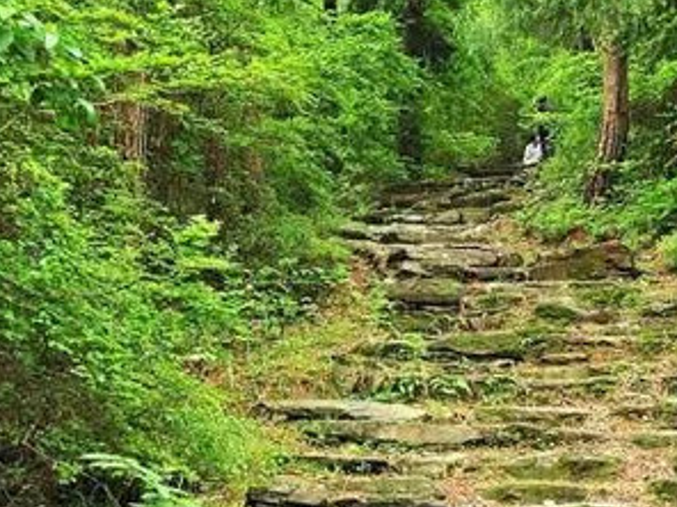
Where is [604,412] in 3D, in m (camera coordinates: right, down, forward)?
(1.89, 1.13, 7.43)

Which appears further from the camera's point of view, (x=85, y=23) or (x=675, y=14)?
(x=675, y=14)

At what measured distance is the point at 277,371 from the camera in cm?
821

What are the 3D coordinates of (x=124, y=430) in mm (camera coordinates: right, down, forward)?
(-992, 831, 5112)

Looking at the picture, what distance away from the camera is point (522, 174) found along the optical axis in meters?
19.2

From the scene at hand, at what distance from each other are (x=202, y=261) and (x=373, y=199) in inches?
423

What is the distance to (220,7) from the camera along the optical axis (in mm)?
8826

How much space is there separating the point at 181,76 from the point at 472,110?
16470 mm

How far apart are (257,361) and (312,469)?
198 cm

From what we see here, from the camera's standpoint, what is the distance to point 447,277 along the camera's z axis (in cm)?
1160

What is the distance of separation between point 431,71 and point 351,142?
219 inches

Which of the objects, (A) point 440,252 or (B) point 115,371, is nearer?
(B) point 115,371

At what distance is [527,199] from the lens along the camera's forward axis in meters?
15.6

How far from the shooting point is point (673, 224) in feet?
38.6

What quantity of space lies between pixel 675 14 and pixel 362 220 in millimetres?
4909

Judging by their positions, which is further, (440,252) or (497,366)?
(440,252)

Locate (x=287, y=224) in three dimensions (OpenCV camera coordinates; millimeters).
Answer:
(-486, -270, 10537)

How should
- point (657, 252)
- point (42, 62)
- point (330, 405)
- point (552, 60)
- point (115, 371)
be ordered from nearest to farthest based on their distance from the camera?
point (42, 62) → point (115, 371) → point (330, 405) → point (657, 252) → point (552, 60)

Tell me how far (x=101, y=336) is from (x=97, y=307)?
0.85 feet

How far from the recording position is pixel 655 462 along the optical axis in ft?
21.3

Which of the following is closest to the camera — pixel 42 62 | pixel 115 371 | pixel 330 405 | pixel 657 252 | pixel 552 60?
pixel 42 62

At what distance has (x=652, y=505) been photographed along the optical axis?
590 cm

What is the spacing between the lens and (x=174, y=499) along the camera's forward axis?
4409mm
